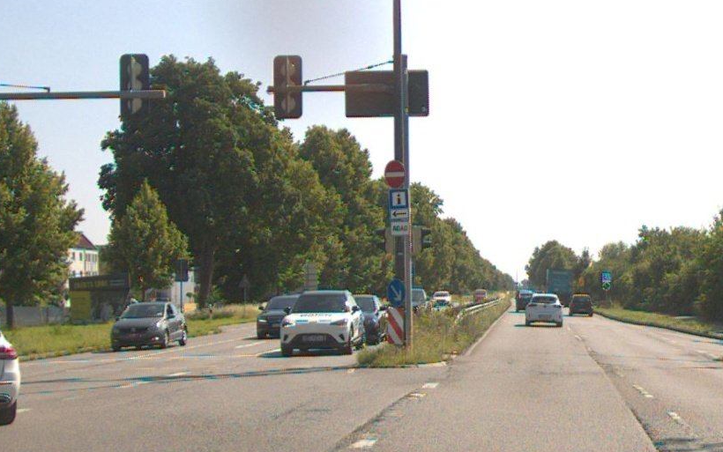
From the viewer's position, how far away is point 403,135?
31.5 meters

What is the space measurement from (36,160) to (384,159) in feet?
148

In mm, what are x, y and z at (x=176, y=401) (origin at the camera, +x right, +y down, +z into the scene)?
(-2669, 2446, 21229)

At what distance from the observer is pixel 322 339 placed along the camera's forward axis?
3670 cm

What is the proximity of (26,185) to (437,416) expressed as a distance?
58.1 metres

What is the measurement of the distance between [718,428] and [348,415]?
458cm

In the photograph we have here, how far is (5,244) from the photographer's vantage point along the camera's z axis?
2792 inches

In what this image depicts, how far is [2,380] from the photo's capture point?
1665 cm

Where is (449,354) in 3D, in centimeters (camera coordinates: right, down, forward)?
(196, 275, 3188)

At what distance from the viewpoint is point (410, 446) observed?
13710mm

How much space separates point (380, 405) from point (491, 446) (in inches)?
201

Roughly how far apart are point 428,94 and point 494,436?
19.0 meters

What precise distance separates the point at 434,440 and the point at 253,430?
2.50m

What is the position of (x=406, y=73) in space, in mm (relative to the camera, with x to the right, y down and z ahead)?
(1031, -3292, 32512)

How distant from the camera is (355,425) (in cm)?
1592

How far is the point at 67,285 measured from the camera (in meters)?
81.0

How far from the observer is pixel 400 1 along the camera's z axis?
1241 inches

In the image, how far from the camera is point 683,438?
14.2 meters
